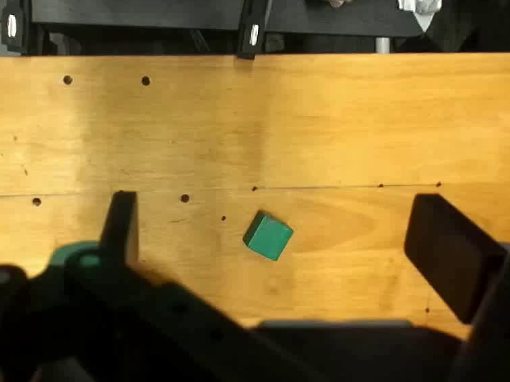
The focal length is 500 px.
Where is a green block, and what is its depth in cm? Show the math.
Location: (269, 233)
Edge pixels: (250, 226), (284, 246)
Size in the image = sqrt((284 - 250)**2 + (246 - 226)**2) = 39 px
Real size ~ 4.6 cm
Distance from the camera = focal length * real size / size in the image = 500 * 4.6 / 39 = 59.0 cm
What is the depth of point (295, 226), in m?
0.579
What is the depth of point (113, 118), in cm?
54.0
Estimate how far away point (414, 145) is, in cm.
57.7
